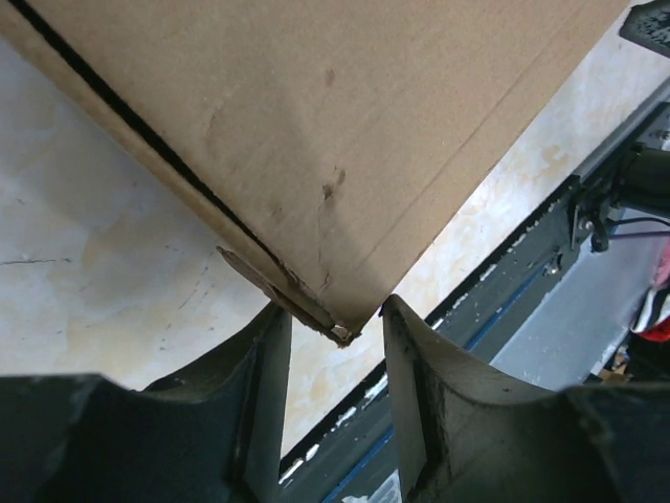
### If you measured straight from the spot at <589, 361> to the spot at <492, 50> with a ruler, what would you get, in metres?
Close to 0.763 metres.

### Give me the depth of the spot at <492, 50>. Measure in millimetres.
Depth: 140 millimetres.

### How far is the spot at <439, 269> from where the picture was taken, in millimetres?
282 millimetres, roughly.

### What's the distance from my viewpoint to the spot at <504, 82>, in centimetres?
About 14.7 centimetres.

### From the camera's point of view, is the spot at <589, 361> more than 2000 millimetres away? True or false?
false

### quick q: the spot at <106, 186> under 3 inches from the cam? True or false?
false

